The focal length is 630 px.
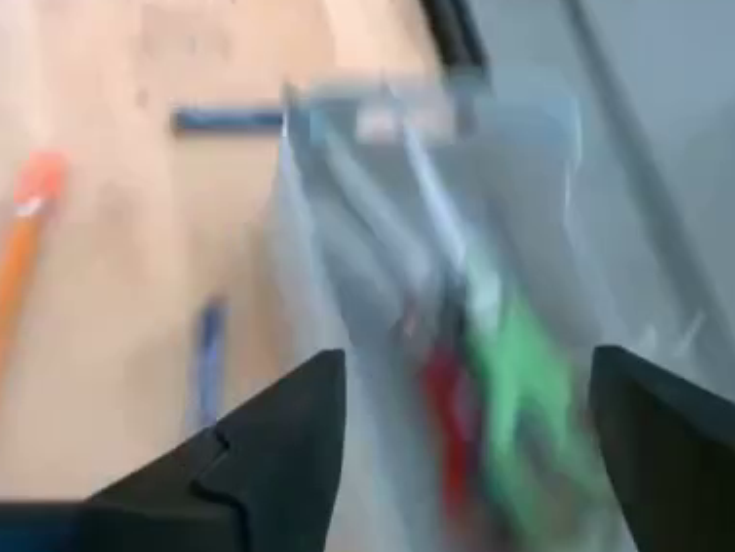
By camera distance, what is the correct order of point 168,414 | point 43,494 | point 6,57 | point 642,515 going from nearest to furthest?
point 642,515, point 43,494, point 168,414, point 6,57

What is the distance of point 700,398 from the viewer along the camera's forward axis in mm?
80

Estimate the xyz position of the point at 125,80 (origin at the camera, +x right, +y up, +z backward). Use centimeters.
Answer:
(-11.1, 9.0, -29.5)

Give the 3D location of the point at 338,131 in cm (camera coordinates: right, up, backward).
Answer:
(-1.1, 5.4, -23.5)

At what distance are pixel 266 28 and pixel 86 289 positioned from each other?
165 millimetres

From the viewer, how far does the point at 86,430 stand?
0.797 ft

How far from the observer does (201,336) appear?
268 millimetres

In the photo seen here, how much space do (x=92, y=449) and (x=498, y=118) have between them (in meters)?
0.214

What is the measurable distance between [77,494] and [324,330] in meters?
0.115

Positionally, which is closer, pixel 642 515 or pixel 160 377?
pixel 642 515

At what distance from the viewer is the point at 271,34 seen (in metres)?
0.332

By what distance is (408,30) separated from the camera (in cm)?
36.8

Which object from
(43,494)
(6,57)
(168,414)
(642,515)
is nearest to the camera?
(642,515)

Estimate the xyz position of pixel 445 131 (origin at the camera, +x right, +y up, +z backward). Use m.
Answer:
(0.035, 0.064, -0.276)

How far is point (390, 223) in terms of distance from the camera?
24.2 centimetres

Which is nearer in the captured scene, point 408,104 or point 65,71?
point 408,104

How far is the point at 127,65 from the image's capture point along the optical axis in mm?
298

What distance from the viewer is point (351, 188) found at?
0.774 feet

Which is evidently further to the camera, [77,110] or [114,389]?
[77,110]

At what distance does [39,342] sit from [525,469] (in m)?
0.191

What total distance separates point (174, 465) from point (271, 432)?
0.038ft

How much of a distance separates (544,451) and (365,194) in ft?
0.401

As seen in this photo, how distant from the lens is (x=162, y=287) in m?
0.270
